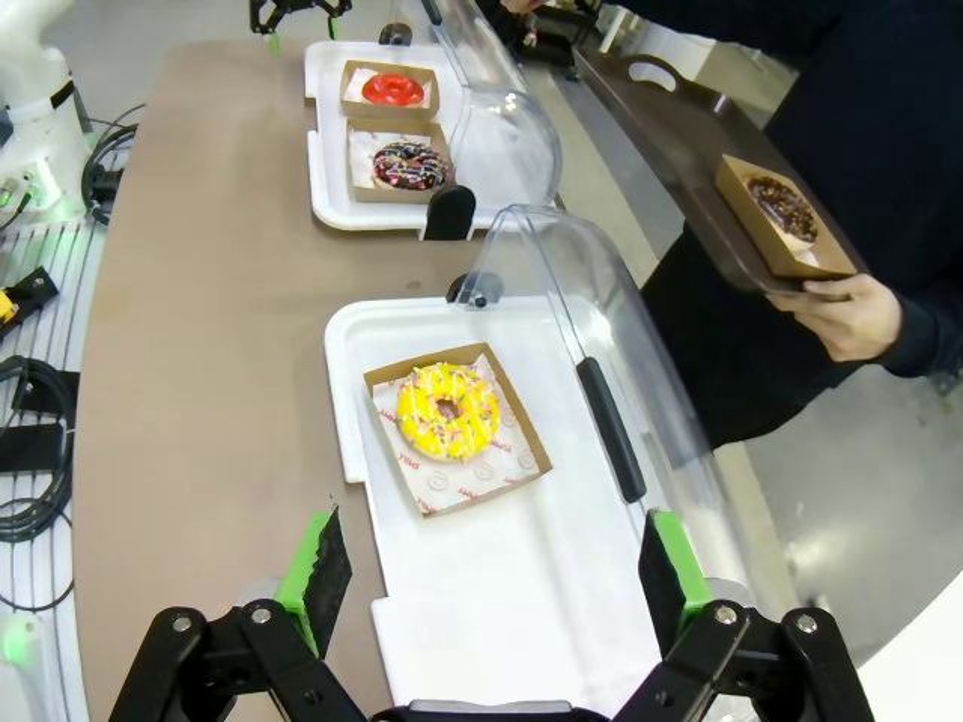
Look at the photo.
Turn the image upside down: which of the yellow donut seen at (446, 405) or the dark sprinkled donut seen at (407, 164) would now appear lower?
the dark sprinkled donut
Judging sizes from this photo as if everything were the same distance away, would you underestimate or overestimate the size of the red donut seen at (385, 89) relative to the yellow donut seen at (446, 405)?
underestimate
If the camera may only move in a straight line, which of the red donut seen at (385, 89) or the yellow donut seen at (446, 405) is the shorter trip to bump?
the yellow donut
